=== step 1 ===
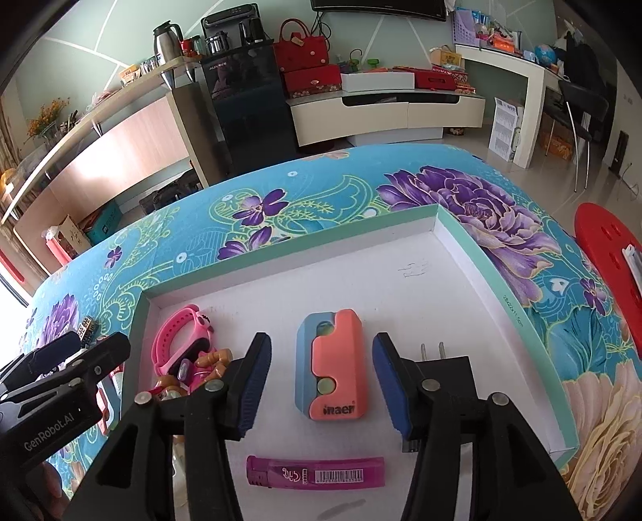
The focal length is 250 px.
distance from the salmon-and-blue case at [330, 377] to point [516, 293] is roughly 6.6 inches
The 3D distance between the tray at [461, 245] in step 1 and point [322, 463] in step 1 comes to 7.4 inches.
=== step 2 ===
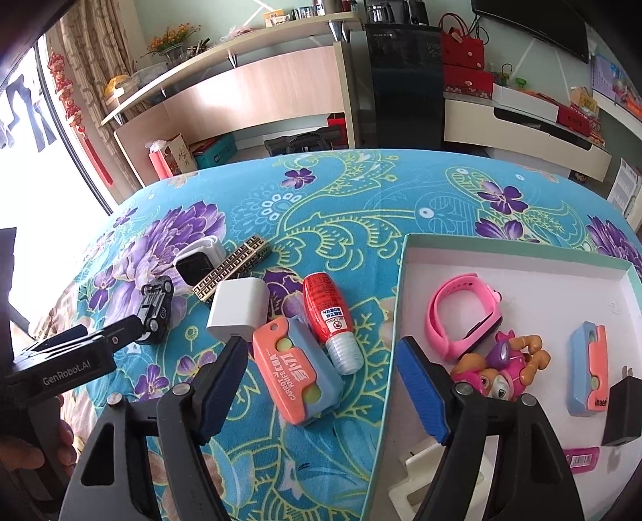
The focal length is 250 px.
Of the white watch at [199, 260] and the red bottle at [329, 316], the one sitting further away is the white watch.
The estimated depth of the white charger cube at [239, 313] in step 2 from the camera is 6.4 inches.
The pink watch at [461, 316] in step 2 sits 6.0 inches from the camera.
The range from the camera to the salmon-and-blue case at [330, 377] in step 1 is 5.2 inches.
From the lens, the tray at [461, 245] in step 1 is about 7.1 inches away.
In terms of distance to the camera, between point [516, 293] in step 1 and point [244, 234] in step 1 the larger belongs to point [244, 234] in step 1.
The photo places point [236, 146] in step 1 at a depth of 40.3 inches.
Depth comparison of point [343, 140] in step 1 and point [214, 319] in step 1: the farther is point [343, 140] in step 1.
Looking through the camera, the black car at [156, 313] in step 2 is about 7.0 inches away.
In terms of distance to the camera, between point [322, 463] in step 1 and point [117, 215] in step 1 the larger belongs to point [117, 215] in step 1.
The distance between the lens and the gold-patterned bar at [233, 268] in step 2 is 8.0 inches.
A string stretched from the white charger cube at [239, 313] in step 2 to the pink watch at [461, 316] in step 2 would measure 6.2 inches.
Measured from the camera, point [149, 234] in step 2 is 11.6 inches away.
